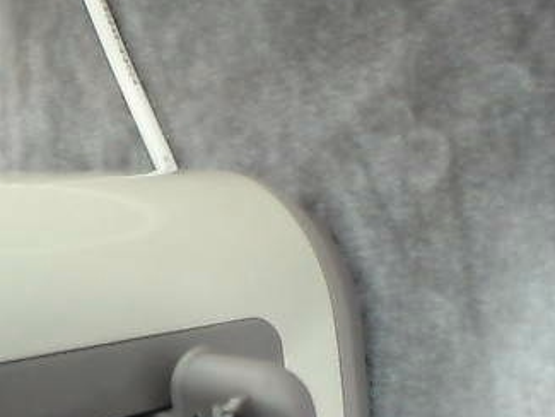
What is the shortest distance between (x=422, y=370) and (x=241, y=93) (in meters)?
0.097

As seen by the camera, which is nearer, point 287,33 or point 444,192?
point 444,192

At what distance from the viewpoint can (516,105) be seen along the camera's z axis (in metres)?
0.174

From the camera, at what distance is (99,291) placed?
0.141 meters

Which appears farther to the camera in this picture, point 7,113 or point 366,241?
point 7,113

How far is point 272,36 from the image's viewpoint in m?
0.223

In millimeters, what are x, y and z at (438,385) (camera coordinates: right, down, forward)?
(40, 44, 190)

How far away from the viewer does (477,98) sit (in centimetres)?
18.0

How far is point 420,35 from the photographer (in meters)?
0.190

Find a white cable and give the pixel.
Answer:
(108, 19)

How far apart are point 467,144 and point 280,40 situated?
2.59 inches

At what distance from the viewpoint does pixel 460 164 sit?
0.602ft

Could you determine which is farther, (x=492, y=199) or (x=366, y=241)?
(x=366, y=241)

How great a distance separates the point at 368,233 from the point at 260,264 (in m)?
0.041

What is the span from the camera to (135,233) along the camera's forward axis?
157 millimetres

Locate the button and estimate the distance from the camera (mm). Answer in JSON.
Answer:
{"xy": [248, 397], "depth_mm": 134}

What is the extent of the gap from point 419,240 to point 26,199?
9.5 cm

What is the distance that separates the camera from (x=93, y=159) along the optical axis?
29.2cm

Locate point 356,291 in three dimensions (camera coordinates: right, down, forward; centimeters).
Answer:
(2.1, 2.2, 20.4)
